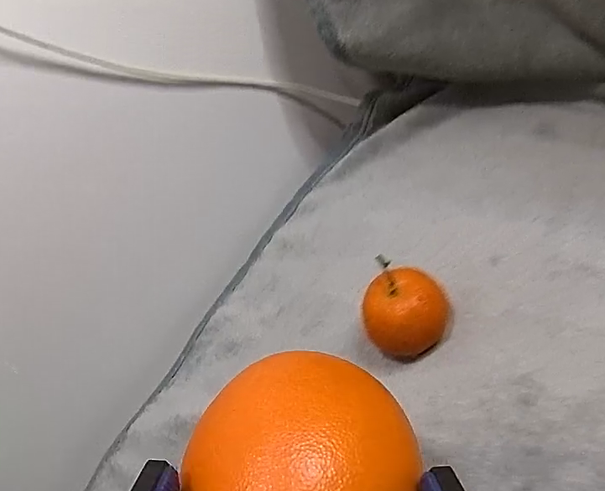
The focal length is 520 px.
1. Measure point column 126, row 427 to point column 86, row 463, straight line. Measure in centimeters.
My estimate is 3.8 centimeters.
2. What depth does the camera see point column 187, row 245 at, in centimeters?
Approximately 32.0 centimeters.
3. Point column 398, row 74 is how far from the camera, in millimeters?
329 millimeters or so.
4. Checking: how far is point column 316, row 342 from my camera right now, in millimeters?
About 253 millimeters.
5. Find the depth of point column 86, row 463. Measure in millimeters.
Point column 86, row 463 sits about 292 millimeters away.
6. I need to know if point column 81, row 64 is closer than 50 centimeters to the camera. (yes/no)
yes
